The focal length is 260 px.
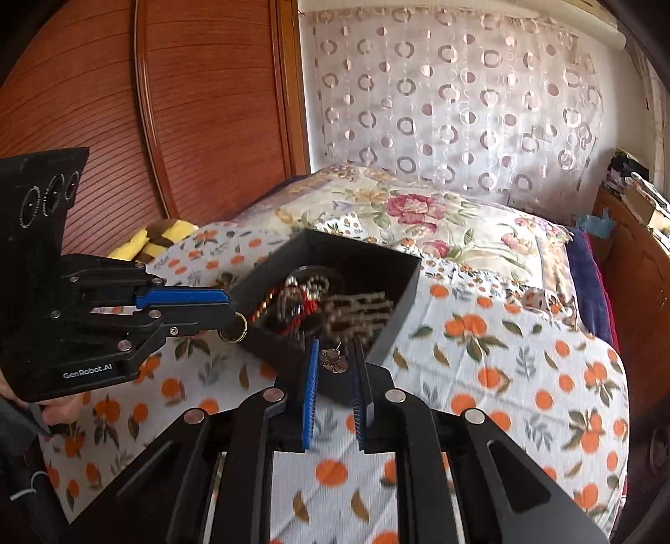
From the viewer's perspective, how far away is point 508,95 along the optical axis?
1.086 metres

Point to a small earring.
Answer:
[334, 359]

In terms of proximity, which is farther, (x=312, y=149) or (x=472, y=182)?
(x=312, y=149)

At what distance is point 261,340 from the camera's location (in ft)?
0.587

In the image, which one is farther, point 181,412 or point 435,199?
point 435,199

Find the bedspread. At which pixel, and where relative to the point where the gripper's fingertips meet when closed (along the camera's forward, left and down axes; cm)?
(503, 355), offset (6.2, -15.3, 3.0)

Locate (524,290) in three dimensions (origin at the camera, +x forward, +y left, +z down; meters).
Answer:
(0.602, -0.557, 0.024)

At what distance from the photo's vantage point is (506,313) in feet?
0.744

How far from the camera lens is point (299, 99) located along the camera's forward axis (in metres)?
1.783

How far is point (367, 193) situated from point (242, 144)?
61.9 centimetres

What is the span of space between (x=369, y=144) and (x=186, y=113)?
1.562 m

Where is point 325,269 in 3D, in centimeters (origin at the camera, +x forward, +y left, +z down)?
(27.9, 0.9, -1.4)

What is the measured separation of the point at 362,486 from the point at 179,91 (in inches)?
43.67

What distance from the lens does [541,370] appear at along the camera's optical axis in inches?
6.71

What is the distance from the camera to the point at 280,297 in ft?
0.780

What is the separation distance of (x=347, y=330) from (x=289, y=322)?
0.050 m

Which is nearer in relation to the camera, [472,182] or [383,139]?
[472,182]

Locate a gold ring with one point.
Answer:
[235,326]

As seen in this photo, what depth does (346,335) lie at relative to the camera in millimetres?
203

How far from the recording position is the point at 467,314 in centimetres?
23.3
